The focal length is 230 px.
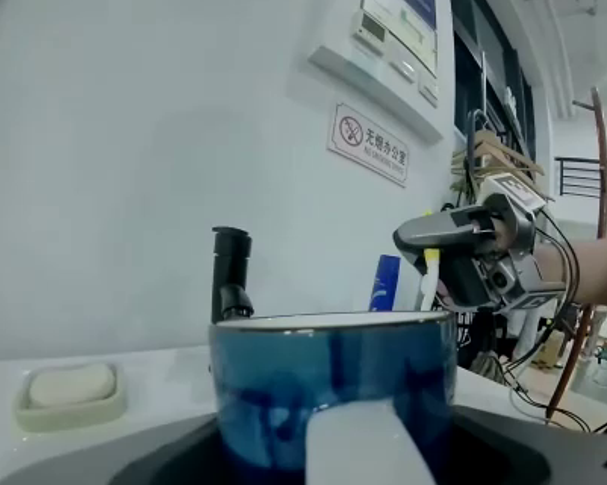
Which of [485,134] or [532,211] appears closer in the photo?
[532,211]

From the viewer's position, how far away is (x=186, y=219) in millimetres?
327

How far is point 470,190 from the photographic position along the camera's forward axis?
0.574 metres

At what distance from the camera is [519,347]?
0.709 m

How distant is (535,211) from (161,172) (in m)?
0.461

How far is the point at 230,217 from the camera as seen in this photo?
1.183 feet

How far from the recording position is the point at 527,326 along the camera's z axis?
710 millimetres

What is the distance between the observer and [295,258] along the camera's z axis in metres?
0.423

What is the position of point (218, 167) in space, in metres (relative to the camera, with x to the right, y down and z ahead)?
(-0.129, -0.117, 0.349)

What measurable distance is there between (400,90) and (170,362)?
690 millimetres

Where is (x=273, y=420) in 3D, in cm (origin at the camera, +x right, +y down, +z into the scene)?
(-1.0, 5.1, 5.3)

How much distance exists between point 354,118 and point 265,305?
1.411 feet

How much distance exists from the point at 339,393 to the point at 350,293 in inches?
17.88

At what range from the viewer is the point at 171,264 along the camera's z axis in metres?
0.316

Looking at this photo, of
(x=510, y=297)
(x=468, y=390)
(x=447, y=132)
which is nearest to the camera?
(x=510, y=297)

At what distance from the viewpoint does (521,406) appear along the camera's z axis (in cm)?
18.7

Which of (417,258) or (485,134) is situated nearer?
(417,258)

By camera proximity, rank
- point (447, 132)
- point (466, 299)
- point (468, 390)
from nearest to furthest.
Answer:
point (466, 299), point (468, 390), point (447, 132)

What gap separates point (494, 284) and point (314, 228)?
314 millimetres

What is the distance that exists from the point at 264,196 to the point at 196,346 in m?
0.269

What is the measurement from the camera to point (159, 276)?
1.005 ft

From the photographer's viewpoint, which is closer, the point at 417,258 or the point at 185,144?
the point at 417,258

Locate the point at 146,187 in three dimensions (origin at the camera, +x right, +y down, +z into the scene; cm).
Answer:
(-21.8, -8.4, 29.7)
